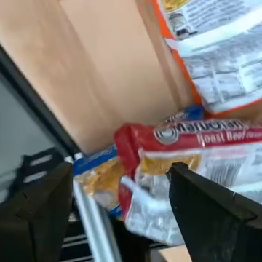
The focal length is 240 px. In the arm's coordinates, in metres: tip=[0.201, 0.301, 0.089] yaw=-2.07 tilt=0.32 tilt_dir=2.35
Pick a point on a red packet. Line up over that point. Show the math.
Red packet: pixel (212, 171)
Going straight down, the gripper lands at: (121, 92)
Error right in the image ≈ 0.065 m
Error up in the image ≈ -0.036 m
Image right, in the arm's axes = (cos(yaw), sin(yaw)) = (cos(-2.07), sin(-2.07)) = (-0.479, -0.878)
Image up, in the arm's axes = (-sin(yaw), cos(yaw)) = (0.878, -0.479)
Move = error right * image right + error up * image up = 0.065 * (-0.479, -0.878) + (-0.036) * (0.878, -0.479) = (-0.063, -0.040) m
Target = tip + move = (0.201, 0.301) + (-0.063, -0.040) = (0.138, 0.261) m
Distance to move = sqrt((-0.063)^2 + (-0.040)^2) = 0.075 m
Lined up before the move (within 0.02 m)? 0.075 >= 0.02, so no
